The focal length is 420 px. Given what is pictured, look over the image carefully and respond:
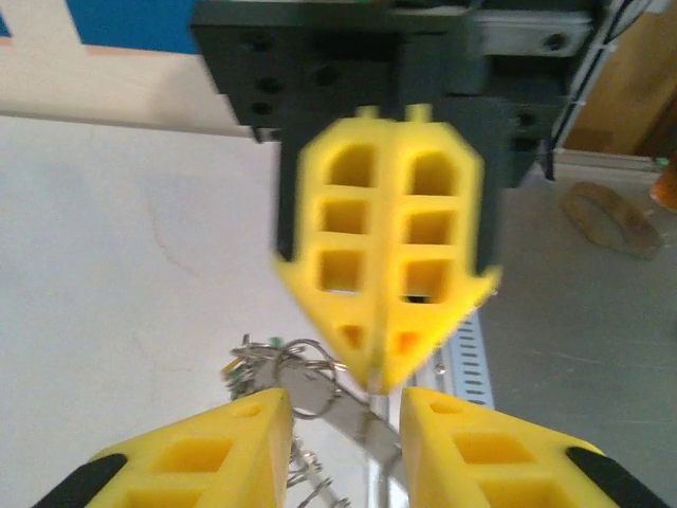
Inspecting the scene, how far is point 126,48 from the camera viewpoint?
66.7 cm

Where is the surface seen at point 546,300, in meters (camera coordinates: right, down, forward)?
(0.263, 0.059, 0.525)

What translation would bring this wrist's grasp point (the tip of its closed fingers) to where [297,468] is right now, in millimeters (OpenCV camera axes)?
(-39, 161, 283)

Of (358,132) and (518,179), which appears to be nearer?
(358,132)

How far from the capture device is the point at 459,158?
91 mm

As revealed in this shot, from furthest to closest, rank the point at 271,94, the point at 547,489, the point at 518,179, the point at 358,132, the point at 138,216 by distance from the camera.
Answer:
the point at 138,216, the point at 518,179, the point at 271,94, the point at 358,132, the point at 547,489

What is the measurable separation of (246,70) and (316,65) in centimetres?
2.1

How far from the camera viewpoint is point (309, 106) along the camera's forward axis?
0.11m

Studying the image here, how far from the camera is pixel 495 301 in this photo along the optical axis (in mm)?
520

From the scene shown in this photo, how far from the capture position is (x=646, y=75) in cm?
79.5

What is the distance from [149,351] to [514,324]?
0.42m

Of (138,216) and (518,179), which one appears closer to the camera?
(518,179)

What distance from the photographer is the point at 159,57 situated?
67.4 centimetres

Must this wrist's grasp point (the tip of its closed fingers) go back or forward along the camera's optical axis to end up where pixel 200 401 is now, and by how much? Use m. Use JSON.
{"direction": "forward", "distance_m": 0.323}

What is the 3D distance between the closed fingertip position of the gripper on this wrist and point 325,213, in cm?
4.5

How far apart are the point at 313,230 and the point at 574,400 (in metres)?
0.46

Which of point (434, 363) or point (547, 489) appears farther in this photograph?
point (434, 363)

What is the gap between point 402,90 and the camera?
93mm

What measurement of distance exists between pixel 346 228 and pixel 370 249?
0.037ft

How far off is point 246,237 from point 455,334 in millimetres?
299

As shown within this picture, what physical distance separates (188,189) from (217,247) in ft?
0.43

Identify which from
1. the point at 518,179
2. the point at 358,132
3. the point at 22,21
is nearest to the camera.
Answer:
the point at 358,132

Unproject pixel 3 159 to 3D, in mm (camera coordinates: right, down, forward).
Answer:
(-536, -150, 658)

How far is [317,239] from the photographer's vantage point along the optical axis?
93 millimetres

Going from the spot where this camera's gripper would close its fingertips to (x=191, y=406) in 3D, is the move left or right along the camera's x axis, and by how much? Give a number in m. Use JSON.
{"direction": "left", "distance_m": 0.148}

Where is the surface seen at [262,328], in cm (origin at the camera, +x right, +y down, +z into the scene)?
(-8.7, 8.6, 47.7)

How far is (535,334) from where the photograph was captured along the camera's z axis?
0.49m
